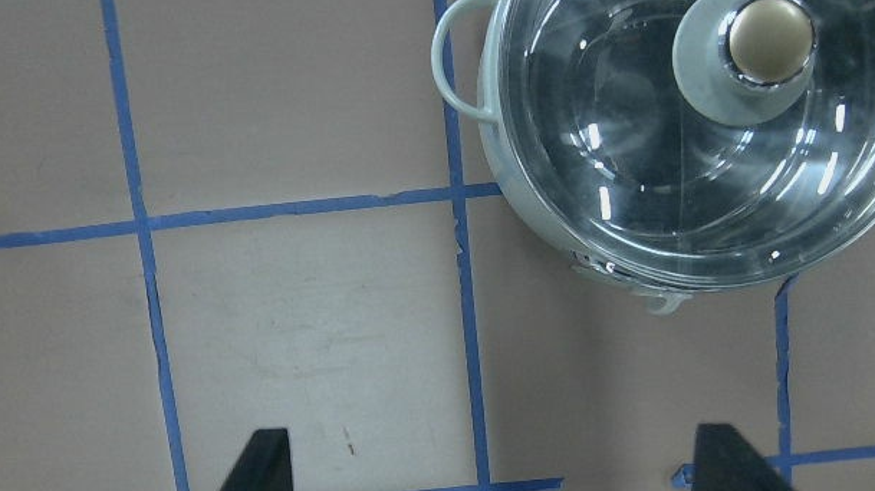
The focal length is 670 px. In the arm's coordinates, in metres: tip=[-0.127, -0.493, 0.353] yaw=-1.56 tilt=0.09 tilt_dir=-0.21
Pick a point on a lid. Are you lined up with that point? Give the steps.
Lid: at (694, 89)
Going straight down, the gripper lands at: (460, 275)
Offset right in the picture ≈ 0.113 m
Offset up in the picture ≈ 0.110 m
Picture right, in the arm's axes = (cos(yaw), sin(yaw)) = (cos(-1.56), sin(-1.56)) = (0.011, -1.000)
Picture up, in the arm's axes = (-sin(yaw), cos(yaw)) = (1.000, 0.011)
Move = offset right × picture right + offset up × picture up = 0.113 × (0.011, -1.000) + 0.110 × (1.000, 0.011) = (0.111, -0.112) m
New position = tip + move = (-0.127, -0.493) + (0.111, -0.112) = (-0.016, -0.605) m
Distance to move = √(0.111² + (-0.112)²) = 0.158 m
Lined up (within 0.02 m)? 0.158 ≥ 0.02, so no
